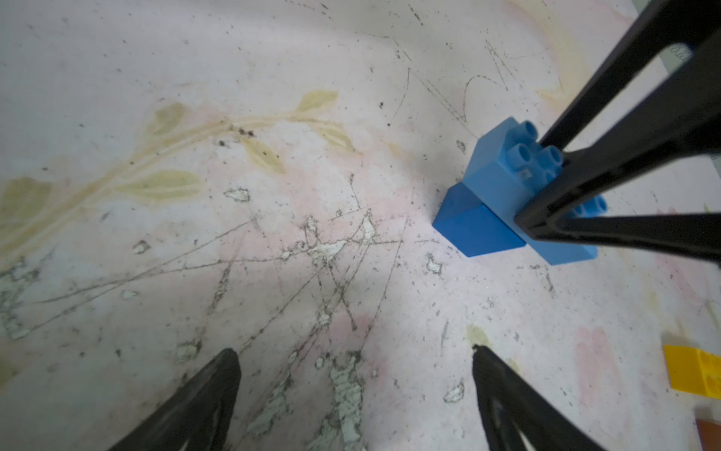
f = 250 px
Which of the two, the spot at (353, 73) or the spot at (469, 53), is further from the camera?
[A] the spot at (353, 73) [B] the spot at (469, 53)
B
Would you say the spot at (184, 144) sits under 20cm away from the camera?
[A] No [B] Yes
B
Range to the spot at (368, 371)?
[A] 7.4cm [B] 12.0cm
B
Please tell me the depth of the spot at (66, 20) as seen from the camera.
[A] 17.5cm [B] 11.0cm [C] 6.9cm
B
